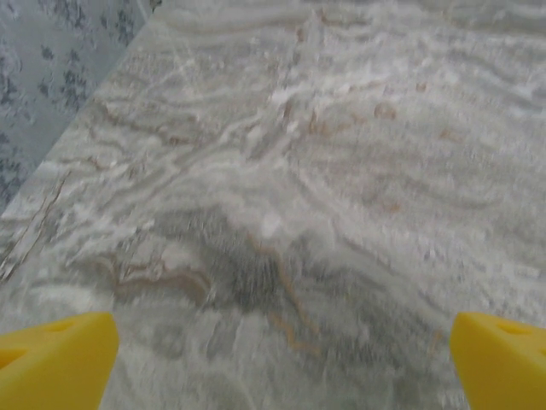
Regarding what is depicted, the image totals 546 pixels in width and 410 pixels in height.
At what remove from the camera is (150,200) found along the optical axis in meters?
0.208

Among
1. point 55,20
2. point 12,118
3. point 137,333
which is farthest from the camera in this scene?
point 55,20

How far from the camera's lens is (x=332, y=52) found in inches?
10.34

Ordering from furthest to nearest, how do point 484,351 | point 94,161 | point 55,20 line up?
1. point 55,20
2. point 94,161
3. point 484,351

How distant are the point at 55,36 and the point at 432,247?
1.216 feet

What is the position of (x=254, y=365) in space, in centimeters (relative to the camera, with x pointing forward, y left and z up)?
(14.7, 1.0, -7.0)

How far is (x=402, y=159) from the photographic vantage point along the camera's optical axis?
0.645 ft

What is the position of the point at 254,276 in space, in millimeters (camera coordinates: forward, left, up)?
(170, 11, -36)

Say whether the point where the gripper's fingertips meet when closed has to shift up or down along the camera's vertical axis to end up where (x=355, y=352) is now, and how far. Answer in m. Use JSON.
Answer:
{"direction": "down", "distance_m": 0.028}

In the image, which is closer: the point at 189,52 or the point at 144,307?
the point at 144,307

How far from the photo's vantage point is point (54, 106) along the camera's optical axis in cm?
32.2

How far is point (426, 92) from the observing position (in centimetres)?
22.4

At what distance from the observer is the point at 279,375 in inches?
5.65

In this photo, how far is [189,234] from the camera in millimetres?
190

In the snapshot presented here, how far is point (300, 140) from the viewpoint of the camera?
21.6 centimetres

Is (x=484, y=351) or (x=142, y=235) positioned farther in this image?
(x=142, y=235)

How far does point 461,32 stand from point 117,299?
299 millimetres

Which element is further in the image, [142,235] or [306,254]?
[142,235]

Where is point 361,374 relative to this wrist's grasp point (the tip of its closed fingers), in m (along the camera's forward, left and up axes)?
(0.046, -0.034, -0.036)

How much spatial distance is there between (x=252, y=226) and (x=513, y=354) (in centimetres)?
13.4

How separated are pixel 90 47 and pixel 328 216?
0.332 meters

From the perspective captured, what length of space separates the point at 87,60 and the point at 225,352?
13.65 inches

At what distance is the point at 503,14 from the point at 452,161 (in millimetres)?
161

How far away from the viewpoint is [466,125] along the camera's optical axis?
203 mm

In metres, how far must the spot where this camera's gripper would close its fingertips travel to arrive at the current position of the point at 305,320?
0.065

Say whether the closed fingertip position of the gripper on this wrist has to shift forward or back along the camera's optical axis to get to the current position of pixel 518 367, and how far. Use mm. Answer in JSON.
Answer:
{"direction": "back", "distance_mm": 25}

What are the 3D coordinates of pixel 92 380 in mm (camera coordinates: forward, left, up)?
(84, 47, -44)
